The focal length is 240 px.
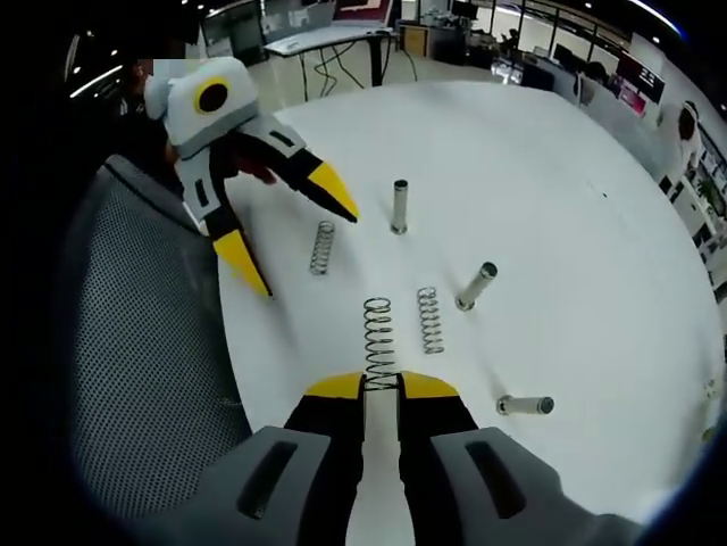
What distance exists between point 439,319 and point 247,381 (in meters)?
0.17

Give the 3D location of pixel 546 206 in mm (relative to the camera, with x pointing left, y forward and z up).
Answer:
(-230, 248, 84)

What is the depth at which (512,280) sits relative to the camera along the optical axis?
20.1 cm

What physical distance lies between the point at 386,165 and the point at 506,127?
28.5 cm

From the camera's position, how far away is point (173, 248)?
0.19 m

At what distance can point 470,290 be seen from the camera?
0.17m

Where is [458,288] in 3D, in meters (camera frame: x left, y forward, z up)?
(-0.075, 0.200, -0.015)

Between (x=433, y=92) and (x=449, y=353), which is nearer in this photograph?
(x=449, y=353)

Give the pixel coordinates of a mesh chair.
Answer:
[138,377]

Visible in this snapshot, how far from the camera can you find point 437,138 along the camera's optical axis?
1.060 feet

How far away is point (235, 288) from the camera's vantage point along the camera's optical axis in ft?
0.70

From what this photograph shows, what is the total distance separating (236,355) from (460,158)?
35.5 cm

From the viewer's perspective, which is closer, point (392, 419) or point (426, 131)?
point (392, 419)

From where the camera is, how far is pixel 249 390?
0.539ft

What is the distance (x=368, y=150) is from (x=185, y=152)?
0.797 ft

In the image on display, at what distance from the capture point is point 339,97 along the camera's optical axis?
43.4 centimetres

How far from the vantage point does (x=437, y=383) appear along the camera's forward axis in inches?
3.63

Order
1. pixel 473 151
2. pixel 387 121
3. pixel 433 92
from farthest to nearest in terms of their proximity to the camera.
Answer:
pixel 433 92
pixel 387 121
pixel 473 151

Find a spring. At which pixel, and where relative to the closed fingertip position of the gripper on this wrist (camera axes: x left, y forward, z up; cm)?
[377, 330], offset (0.0, 5.8, 1.5)
